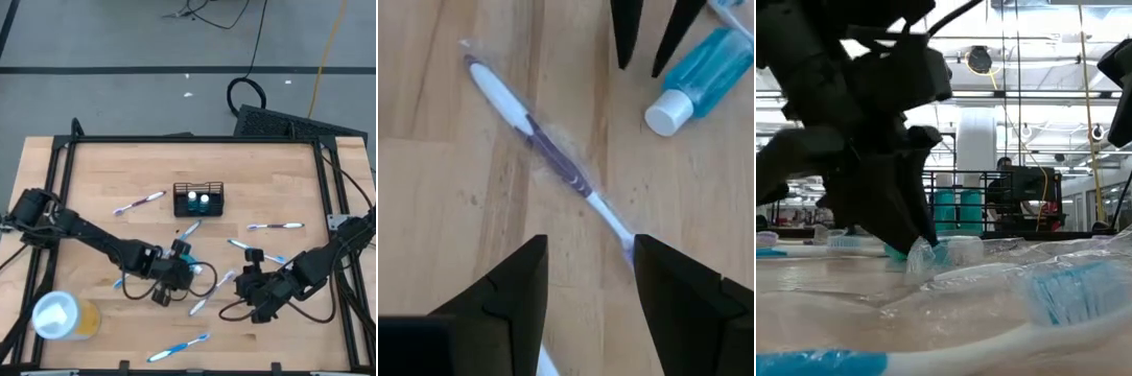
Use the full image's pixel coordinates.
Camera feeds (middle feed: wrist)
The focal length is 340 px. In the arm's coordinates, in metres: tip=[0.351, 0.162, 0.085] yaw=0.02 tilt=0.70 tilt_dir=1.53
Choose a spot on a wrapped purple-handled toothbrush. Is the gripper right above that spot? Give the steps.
Wrapped purple-handled toothbrush: at (541, 147)
Going straight down, the gripper lands at: (571, 272)
Offset right in the image: about -0.018 m
Offset up in the image: about 0.074 m
Image right, in the arm's axes = (cos(yaw), sin(yaw)) = (cos(0.02), sin(0.02)) = (1.000, 0.020)
Image up, in the arm's axes = (-sin(yaw), cos(yaw)) = (-0.020, 1.000)
Move = offset right * image right + offset up * image up = -0.018 * (1.000, 0.020) + 0.074 * (-0.020, 1.000) = (-0.019, 0.074) m
Goal = tip + move = (0.351, 0.162) + (-0.019, 0.074) = (0.332, 0.236) m
Distance to move = sqrt((-0.019)^2 + 0.074^2) = 0.076 m
Lined up (within 0.02 m)? 0.076 >= 0.02, so no
